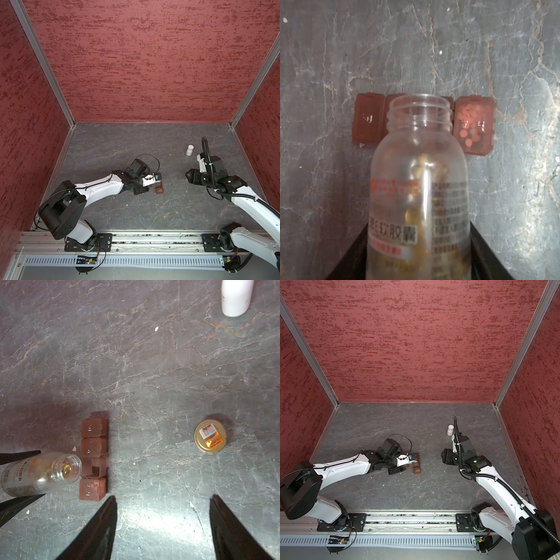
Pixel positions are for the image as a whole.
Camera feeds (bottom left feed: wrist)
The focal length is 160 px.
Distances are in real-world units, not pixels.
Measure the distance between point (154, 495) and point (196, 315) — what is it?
0.250 meters

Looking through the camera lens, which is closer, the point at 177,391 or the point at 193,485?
the point at 193,485

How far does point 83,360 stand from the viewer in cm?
32.4

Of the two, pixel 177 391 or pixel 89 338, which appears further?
pixel 89 338

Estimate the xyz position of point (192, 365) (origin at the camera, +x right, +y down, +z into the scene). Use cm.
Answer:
(7.6, -7.3, 21.4)

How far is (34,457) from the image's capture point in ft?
0.765

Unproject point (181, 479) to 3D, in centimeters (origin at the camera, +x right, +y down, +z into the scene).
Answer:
(5.7, 7.4, 20.4)

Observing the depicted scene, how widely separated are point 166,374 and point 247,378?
0.109m

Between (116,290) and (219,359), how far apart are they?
0.240m

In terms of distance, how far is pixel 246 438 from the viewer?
0.172 meters

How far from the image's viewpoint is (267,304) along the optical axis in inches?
6.84

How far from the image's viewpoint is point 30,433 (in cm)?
37.5

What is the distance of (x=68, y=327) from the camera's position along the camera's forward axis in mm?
360

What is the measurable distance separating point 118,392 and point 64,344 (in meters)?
0.182

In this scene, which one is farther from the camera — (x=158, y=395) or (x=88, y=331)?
(x=88, y=331)

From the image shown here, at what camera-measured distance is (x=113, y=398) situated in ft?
0.905

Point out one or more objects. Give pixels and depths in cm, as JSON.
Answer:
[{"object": "containers", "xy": [94, 447], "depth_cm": 25.4}, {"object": "grey slate table", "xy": [279, 389], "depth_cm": 15.9}, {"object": "uncapped bottle", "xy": [41, 473], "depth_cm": 21.4}, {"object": "small white bottle", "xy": [236, 297], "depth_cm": 16.4}]

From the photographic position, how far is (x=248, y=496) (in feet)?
0.540
